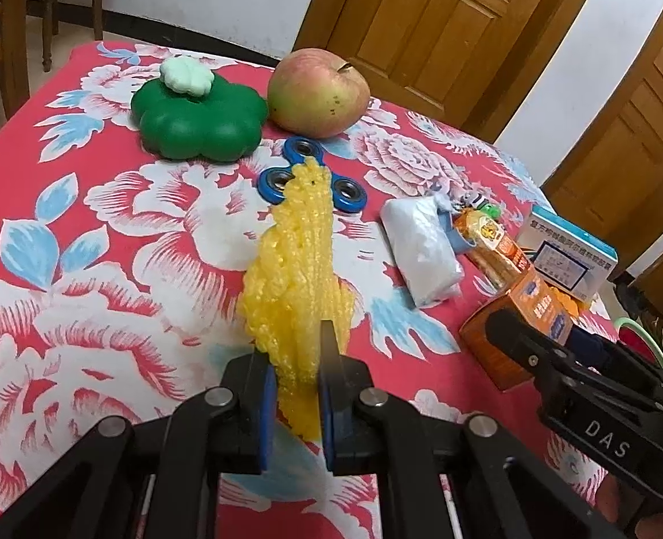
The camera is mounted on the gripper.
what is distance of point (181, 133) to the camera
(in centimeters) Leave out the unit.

18.0

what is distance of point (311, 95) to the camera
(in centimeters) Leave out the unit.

21.2

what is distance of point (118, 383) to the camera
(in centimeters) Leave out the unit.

11.5

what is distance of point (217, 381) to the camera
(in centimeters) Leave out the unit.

13.3

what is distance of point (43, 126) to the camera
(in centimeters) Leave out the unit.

16.4

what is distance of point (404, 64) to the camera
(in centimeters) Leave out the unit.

146.0

